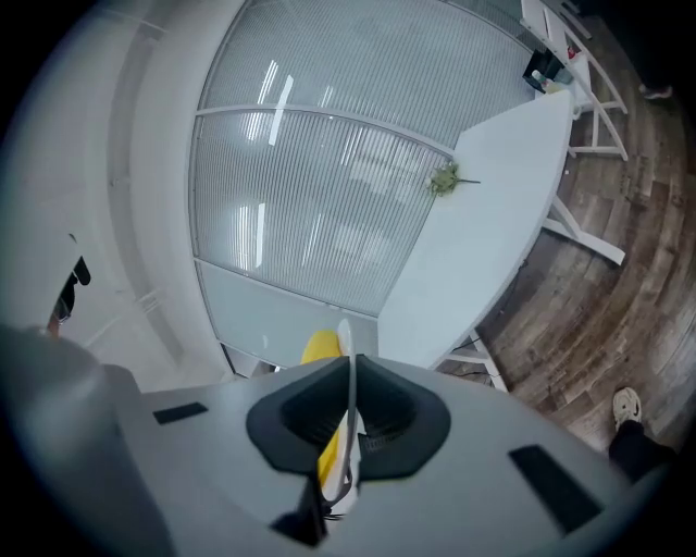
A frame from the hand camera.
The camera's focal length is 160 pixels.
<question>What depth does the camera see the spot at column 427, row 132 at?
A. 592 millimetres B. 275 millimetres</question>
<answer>A. 592 millimetres</answer>
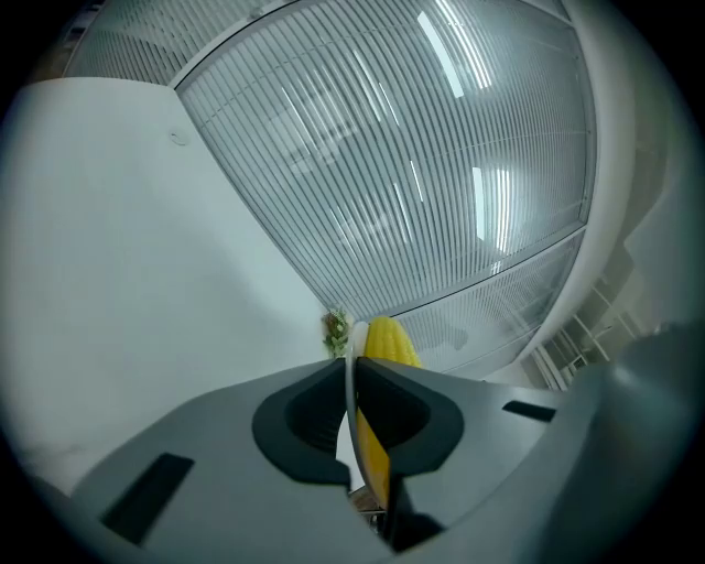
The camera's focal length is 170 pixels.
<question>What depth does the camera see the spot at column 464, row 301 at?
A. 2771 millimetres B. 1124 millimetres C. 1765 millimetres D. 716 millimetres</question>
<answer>D. 716 millimetres</answer>
